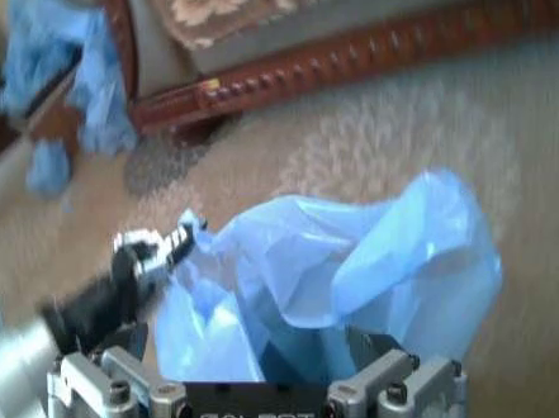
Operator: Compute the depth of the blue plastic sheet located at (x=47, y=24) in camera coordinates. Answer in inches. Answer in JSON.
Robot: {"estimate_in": 57.0}
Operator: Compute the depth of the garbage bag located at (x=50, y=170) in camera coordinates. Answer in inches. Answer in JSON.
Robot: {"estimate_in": 55.3}
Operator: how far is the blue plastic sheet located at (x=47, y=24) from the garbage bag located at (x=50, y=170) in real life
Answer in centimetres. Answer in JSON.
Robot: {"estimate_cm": 39.2}
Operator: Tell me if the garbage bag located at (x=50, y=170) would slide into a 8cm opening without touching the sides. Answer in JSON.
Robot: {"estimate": false}
